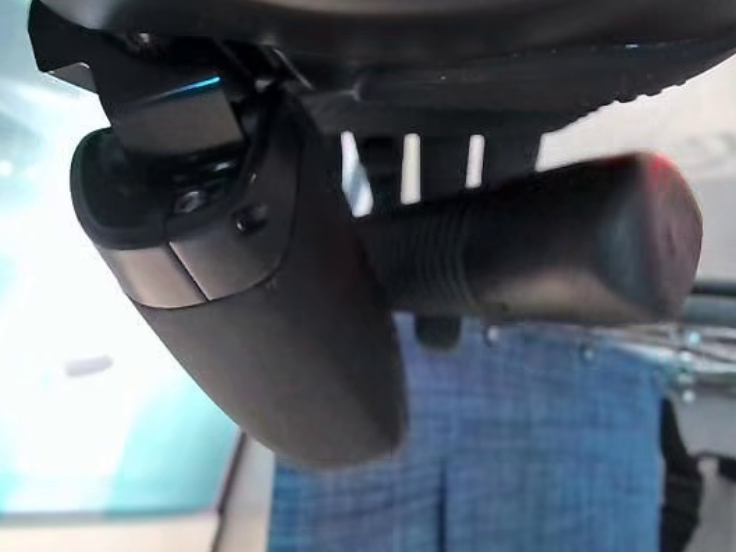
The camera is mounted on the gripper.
point 322,363/point 489,536 farther from lens	Point 489,536
depth of point 732,508	22.0 in
camera depth of point 100,47	2.1 in
point 489,536–point 689,278 distance	10.9 in
point 689,278 depth from viewpoint	2.6 in
front-most of point 732,512, point 546,171	Point 546,171
